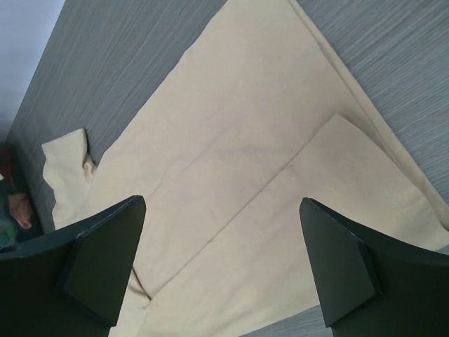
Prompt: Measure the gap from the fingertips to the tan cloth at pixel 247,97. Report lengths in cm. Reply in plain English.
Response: My estimate: 18.1 cm.

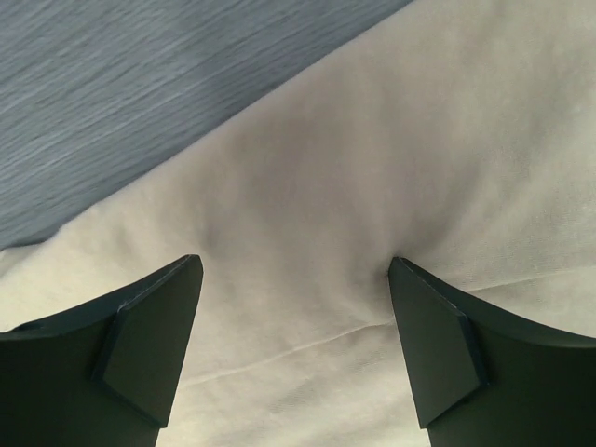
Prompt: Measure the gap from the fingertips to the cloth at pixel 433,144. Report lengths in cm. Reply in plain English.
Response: My estimate: 7.2 cm.

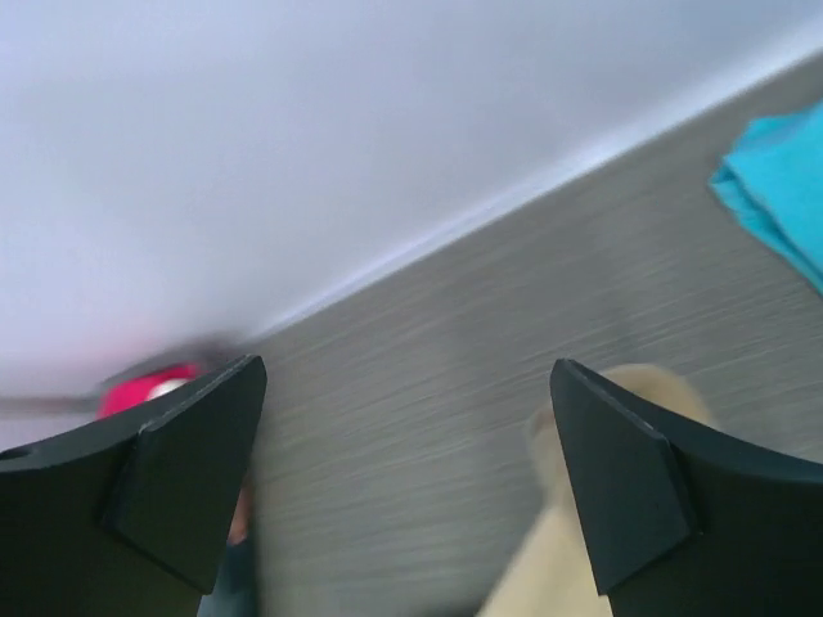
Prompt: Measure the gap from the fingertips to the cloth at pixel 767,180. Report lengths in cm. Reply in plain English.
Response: My estimate: 35.4 cm.

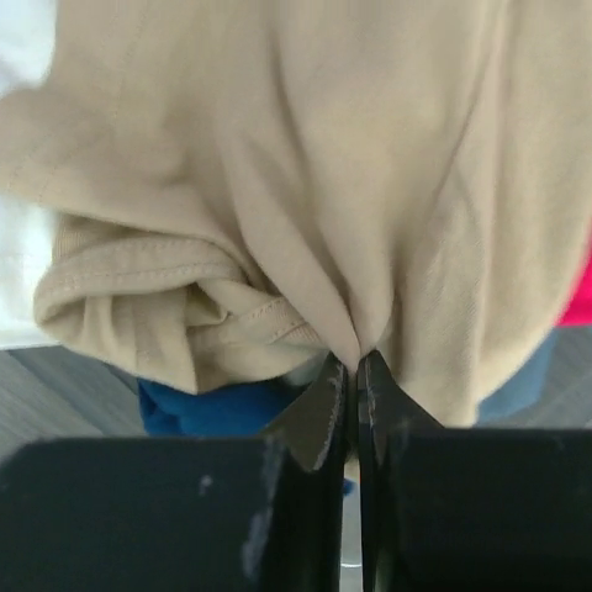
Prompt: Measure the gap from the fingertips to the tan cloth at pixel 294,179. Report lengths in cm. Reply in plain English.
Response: My estimate: 5.6 cm.

